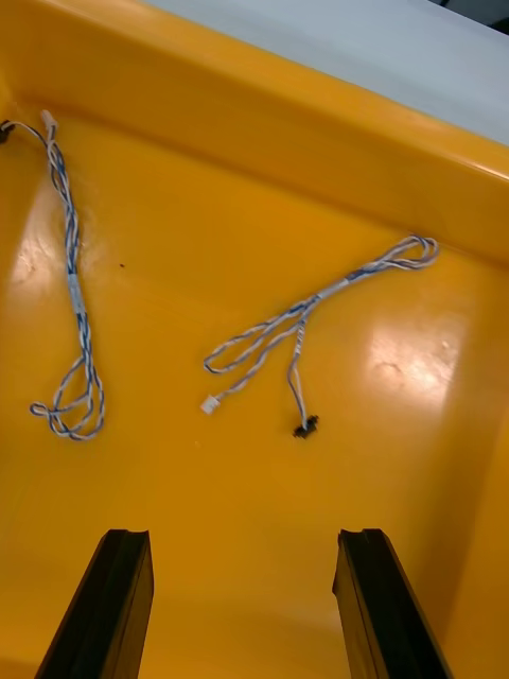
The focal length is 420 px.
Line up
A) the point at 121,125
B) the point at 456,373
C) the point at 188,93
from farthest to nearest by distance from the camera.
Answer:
1. the point at 456,373
2. the point at 121,125
3. the point at 188,93

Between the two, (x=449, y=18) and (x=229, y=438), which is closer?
(x=229, y=438)

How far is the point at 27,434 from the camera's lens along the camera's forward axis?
0.665ft

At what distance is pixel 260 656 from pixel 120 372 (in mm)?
164

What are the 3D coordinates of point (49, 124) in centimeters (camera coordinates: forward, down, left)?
(20.3, -10.5, 9.6)

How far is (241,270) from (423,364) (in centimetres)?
11.2

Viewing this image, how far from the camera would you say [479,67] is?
24.4 cm

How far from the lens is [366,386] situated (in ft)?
0.737

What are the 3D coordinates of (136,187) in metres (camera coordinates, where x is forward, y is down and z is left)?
(0.212, -0.077, 0.056)

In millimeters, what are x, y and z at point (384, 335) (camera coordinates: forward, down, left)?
(227, -2, -75)

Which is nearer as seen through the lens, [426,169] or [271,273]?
[426,169]

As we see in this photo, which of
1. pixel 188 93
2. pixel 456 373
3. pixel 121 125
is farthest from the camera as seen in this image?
pixel 456 373

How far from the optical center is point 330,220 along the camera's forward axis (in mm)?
225

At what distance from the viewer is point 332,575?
22.0cm

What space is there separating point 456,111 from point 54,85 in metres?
0.217

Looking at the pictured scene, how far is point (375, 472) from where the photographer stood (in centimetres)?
22.4

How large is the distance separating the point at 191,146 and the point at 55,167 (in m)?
0.067

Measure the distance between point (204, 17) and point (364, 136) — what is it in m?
0.126

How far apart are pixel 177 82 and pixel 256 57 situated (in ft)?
0.111

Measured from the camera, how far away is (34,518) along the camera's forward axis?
0.202 meters

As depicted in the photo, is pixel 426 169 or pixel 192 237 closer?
pixel 426 169

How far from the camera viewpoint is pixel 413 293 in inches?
9.05

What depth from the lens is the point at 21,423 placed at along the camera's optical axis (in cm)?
20.2
